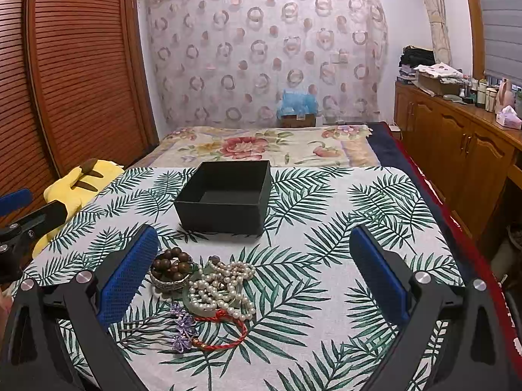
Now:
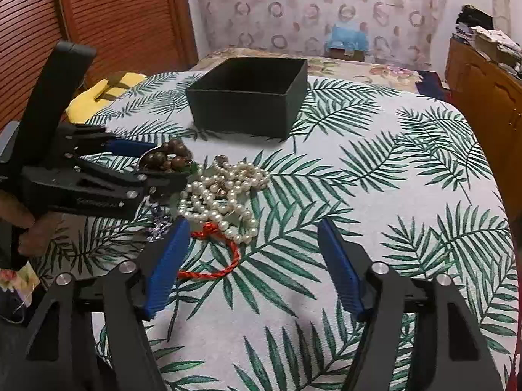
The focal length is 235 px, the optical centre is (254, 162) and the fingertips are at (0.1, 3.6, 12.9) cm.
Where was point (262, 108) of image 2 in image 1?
[240, 215]
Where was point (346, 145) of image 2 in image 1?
[309, 232]
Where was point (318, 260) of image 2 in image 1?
[302, 321]
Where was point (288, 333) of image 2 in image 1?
[293, 371]
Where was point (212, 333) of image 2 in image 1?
[241, 382]
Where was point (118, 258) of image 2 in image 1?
[151, 344]
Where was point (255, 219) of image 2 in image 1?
[251, 302]
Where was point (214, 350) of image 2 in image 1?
out of view
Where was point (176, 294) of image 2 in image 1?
[206, 362]
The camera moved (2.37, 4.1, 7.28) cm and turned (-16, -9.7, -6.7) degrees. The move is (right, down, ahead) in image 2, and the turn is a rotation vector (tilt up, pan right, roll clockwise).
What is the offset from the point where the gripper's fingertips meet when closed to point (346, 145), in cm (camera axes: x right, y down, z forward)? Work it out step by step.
In image 1: (309, 232)
Lens distortion: too large to triangulate
Estimated depth ≈ 25.0 cm
Right of the camera ≈ 10.4 cm
Down from the camera ≈ -1.9 cm
From the fingertips = (right, down, depth) − fingertips = (10.4, -1.9, 25.0) − (0.1, 3.6, 12.9) = (10.3, -5.5, 12.1) cm
Between the fingers? no
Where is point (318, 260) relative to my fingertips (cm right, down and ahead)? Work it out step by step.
In image 1: (302, 321)
Lens distortion: too large to triangulate
Estimated depth ≈ 15.7 cm
Right of the camera ≈ 4.7 cm
Down from the camera ≈ 7.2 cm
From the fingertips = (right, down, depth) − fingertips = (4.7, 7.2, 15.7) − (0.1, 3.6, 12.9) = (4.6, 3.6, 2.8) cm
Between the fingers? no
